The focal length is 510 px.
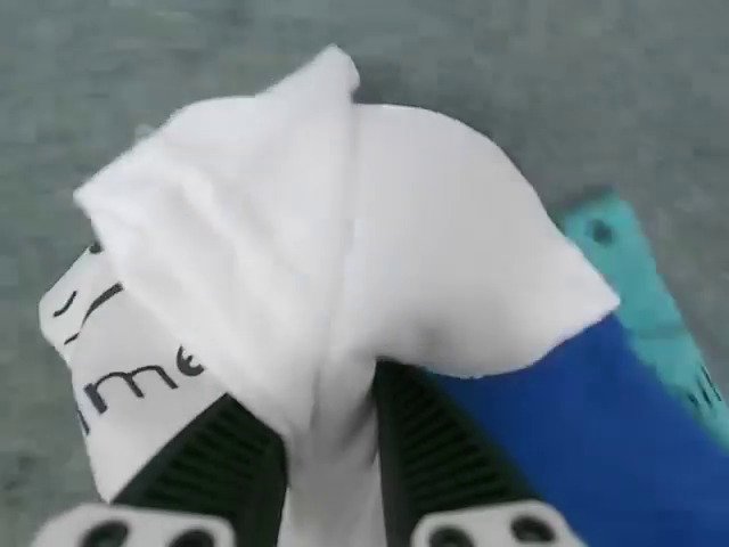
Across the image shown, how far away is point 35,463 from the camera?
19.6 cm

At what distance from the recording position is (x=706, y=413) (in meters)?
0.212

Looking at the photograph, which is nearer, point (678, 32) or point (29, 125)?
point (29, 125)

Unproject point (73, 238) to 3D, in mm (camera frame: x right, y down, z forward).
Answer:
(-126, -15, 216)

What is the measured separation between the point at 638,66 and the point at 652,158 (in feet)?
0.174

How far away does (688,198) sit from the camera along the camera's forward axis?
25.6 cm

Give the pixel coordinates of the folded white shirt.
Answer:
[329,262]

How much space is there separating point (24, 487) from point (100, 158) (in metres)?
0.135

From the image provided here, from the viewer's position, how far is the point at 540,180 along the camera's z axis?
0.249 m

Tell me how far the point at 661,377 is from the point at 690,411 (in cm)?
1.7

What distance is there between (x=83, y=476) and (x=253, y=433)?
0.141 m

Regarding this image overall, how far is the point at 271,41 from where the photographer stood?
24.9 centimetres

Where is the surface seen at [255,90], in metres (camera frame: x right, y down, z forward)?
(-0.056, -0.086, 0.242)

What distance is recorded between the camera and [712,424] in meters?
0.211

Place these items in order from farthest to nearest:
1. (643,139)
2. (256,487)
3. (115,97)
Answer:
(643,139) > (115,97) > (256,487)

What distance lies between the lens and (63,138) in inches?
8.87

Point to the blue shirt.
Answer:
[570,443]

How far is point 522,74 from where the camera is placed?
0.859ft
